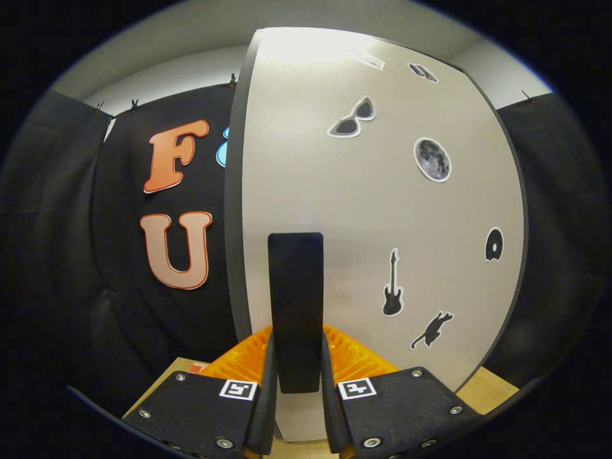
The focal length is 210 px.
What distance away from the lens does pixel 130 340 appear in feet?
1.691

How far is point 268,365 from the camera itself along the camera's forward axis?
8.6cm

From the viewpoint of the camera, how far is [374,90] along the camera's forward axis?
149mm

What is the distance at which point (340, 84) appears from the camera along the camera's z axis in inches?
5.80

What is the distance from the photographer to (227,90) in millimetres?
619

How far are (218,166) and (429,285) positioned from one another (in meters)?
0.646

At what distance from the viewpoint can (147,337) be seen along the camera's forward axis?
544mm

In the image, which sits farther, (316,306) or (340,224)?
(340,224)

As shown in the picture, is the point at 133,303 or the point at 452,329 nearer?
the point at 452,329

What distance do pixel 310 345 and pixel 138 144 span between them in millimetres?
925

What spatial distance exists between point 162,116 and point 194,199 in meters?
0.469

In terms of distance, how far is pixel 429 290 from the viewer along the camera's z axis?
154 millimetres

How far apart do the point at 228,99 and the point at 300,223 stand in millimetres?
783

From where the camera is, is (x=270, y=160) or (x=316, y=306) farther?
(x=270, y=160)

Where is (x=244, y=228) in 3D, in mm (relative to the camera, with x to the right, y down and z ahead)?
(-43, -1, 143)

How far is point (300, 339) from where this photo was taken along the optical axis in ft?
0.368

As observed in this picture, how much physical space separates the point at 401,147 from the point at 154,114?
95.0 centimetres

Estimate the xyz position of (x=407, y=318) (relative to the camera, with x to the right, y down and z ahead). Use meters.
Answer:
(0.088, 0.086, 0.153)

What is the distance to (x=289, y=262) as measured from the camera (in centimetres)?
11.4

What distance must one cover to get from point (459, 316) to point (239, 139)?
27.4 cm

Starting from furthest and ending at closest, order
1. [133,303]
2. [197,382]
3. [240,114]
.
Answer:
[133,303], [240,114], [197,382]

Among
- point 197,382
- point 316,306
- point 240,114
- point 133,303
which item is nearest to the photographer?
point 197,382

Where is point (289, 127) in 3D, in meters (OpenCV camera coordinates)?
(-0.012, -0.089, 0.145)
